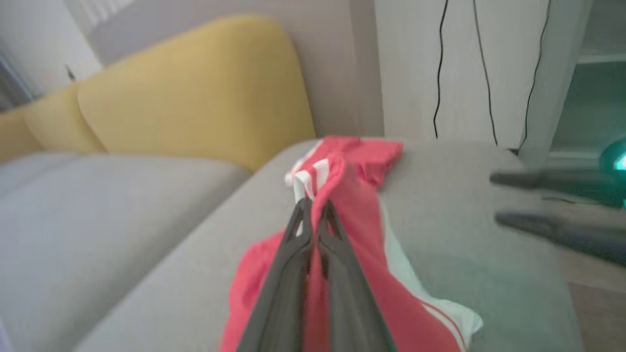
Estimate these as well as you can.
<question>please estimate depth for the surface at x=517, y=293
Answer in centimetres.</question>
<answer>22.8</answer>
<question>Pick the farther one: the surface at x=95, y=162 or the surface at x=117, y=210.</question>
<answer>surface at x=95, y=162</answer>
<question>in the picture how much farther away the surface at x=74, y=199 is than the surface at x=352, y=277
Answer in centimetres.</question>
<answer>61.1</answer>
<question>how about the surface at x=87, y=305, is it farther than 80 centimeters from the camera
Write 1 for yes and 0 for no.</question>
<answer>0</answer>
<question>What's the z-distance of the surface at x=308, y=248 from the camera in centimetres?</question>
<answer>8.2</answer>
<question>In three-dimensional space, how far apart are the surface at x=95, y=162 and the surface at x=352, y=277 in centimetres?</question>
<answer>134.8</answer>
